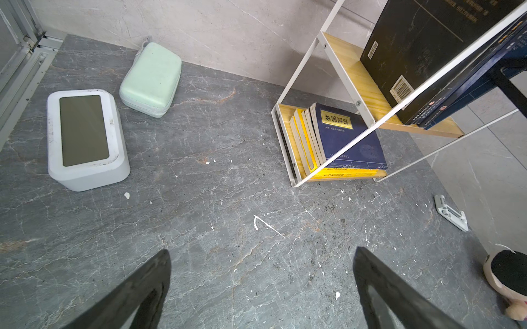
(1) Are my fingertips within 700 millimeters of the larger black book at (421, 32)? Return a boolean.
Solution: True
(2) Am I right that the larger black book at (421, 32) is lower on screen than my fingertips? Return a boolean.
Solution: False
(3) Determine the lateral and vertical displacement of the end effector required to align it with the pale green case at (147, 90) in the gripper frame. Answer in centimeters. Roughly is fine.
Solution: Left 20 centimeters; up 4 centimeters
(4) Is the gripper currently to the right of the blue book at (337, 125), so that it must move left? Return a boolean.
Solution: False
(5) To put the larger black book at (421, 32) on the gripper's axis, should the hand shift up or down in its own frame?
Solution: Up
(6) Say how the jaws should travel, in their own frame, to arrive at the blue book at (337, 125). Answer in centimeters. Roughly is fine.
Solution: Right 17 centimeters; down 4 centimeters; forward 33 centimeters
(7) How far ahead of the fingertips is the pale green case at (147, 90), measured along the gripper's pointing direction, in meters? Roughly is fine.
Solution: 0.28 meters
